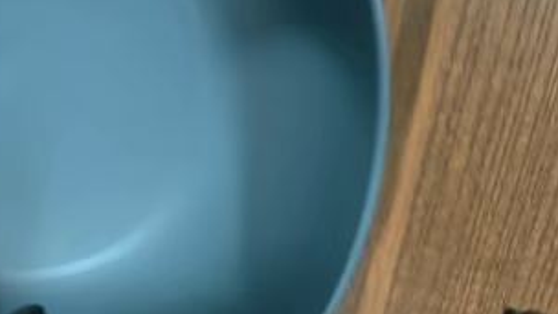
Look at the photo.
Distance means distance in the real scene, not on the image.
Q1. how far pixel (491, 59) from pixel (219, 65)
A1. 0.072m

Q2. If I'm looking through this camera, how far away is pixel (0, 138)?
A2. 0.169m

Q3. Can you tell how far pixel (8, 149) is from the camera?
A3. 0.170m

